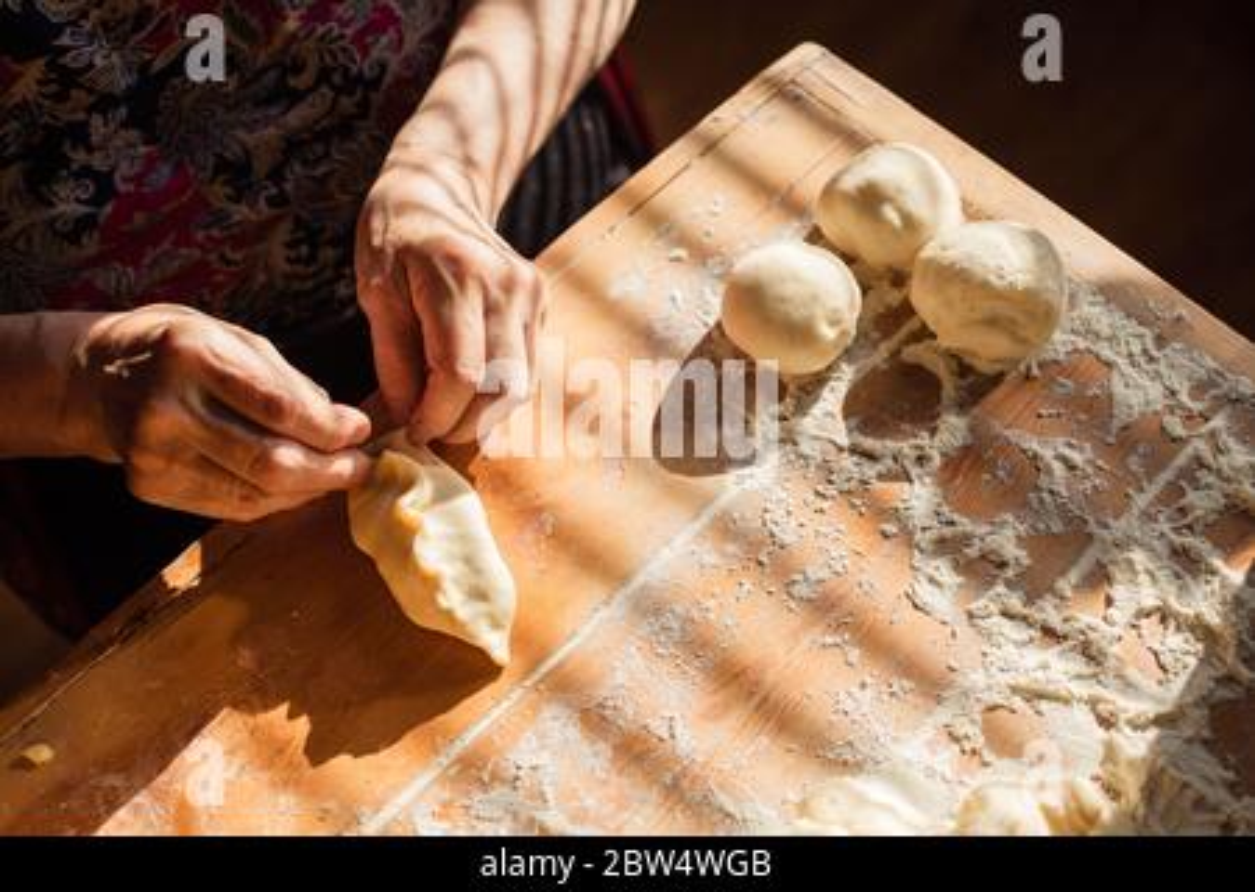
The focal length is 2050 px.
(1) How far are the white dough at (433, 547) and pixel (857, 358) from each other?
a: 38.1 centimetres b: 10.5 centimetres c: 16.1 centimetres d: 24.8 centimetres
Solution: d
(2) Say how far pixel (469, 107) is from pixel (126, 623).
a: 31.5 centimetres b: 20.4 centimetres c: 48.6 centimetres
Solution: a
(3) How far off is the white dough at (433, 547) from whoever took this picture?
a: 97.6 centimetres b: 211.7 centimetres
Solution: a
(4) Estimate depth: pixel (857, 358).
a: 106.4 centimetres b: 74.5 centimetres
Solution: a
(5) what depth is pixel (623, 327) at
a: 107.5 centimetres b: 11.2 centimetres c: 23.7 centimetres d: 50.5 centimetres
Solution: a
